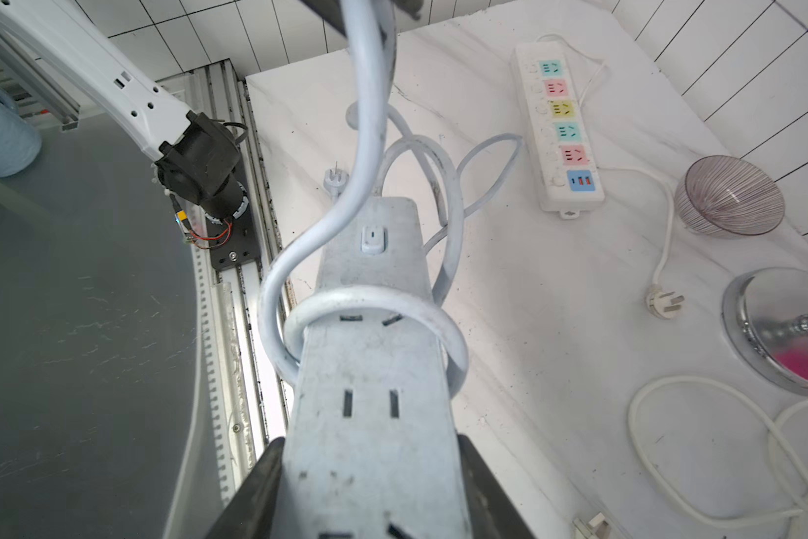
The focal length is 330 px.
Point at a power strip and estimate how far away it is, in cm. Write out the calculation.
Location: (556, 136)
Endpoints: (525, 136), (583, 123)
Apparent size = sqrt((583 - 525)^2 + (136 - 123)^2) = 59 px
Real size: about 8.7 cm
Distance = focal length * real size / apparent size = 330 * 8.7 / 59 = 48.7 cm
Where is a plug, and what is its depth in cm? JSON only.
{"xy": [664, 304], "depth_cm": 41.5}
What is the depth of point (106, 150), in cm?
56.9
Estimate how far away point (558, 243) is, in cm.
47.6
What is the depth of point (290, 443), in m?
0.082
